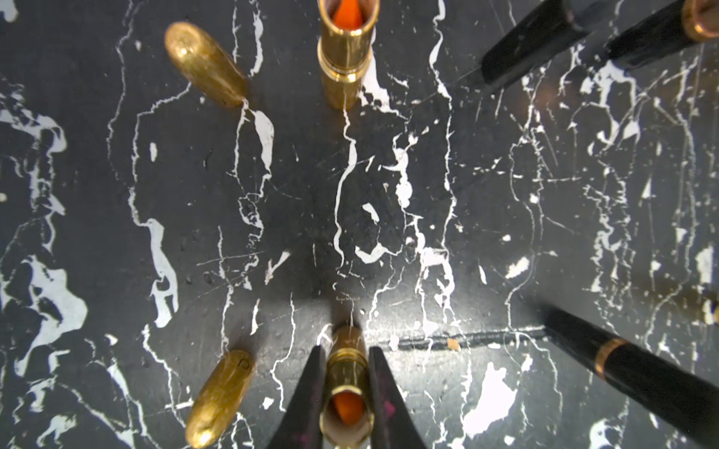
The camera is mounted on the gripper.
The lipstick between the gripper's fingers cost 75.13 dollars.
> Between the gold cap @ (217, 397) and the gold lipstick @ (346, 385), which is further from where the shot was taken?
Farther: the gold cap
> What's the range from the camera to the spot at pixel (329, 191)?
Roughly 128 mm.
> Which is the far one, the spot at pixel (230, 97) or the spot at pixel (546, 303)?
Farther: the spot at pixel (546, 303)
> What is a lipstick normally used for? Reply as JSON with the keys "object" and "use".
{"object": "lipstick", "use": "adding colour to the lips"}
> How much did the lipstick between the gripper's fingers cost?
It cost 75.13 dollars.
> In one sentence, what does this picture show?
It shows gold lipsticks, gold caps and dark cylindrical items on a black, white-veined surface, with a gripper at the bottom edge.
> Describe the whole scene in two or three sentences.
A black surface with white marble-like veins holds open gold lipsticks with orange-red tips and rounded gold pieces that look like their caps. Dark cylindrical items, some with gold-coloured bands, lie toward the right. Dark gripper fingers reach in from the bottom edge around one of the lipsticks.
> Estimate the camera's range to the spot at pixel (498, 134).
That's 130 mm.
